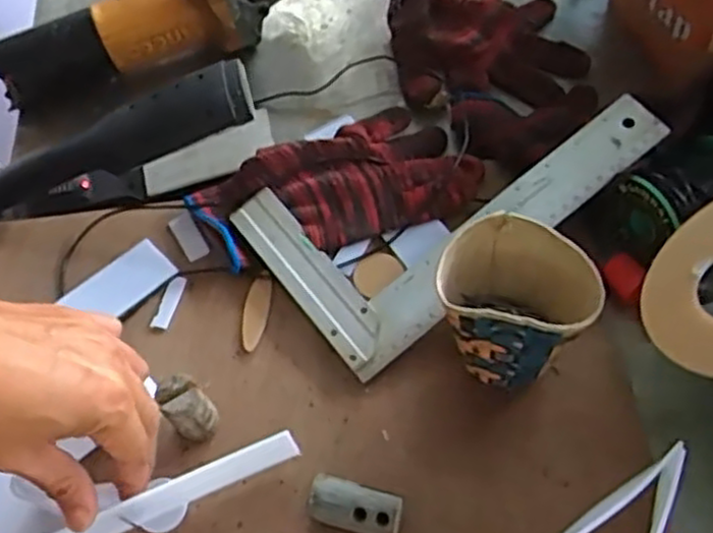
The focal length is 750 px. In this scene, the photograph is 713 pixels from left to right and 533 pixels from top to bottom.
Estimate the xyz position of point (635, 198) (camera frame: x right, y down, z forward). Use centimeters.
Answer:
(17.6, -4.3, 47.7)

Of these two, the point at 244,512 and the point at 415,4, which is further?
the point at 415,4

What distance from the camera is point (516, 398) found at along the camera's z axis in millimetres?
452

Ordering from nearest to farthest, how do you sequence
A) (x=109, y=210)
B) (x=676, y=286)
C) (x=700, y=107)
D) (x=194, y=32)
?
(x=676, y=286) → (x=700, y=107) → (x=109, y=210) → (x=194, y=32)

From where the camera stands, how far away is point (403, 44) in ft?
2.054

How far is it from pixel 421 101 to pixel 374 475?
1.005 feet

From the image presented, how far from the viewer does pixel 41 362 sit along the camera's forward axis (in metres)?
0.349

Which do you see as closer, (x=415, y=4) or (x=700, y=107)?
(x=700, y=107)

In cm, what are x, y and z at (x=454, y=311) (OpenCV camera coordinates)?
(5.1, 2.3, 39.0)

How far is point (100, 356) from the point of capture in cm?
37.0

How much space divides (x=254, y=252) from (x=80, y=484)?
0.610ft

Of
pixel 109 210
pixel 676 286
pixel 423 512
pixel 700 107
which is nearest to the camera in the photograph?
pixel 676 286

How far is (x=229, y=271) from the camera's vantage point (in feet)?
1.679

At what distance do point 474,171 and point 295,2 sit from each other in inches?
10.54

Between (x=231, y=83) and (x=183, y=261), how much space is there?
127 millimetres

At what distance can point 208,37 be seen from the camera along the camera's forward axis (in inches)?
24.42

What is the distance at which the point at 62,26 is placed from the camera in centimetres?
60.2

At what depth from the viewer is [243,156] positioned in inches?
21.82

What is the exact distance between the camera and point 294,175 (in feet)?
1.761

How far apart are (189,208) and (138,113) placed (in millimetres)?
75

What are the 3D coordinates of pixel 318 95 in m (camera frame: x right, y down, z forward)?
(-0.031, -0.140, 0.616)

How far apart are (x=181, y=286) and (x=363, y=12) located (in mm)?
310

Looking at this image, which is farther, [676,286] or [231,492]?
[231,492]
